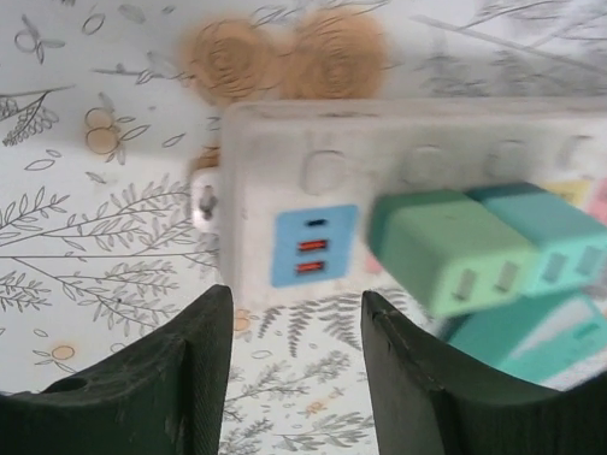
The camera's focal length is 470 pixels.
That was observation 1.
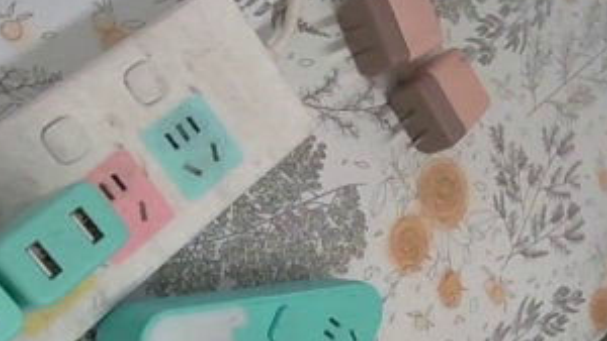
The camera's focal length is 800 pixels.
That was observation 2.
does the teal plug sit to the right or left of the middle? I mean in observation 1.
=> Right
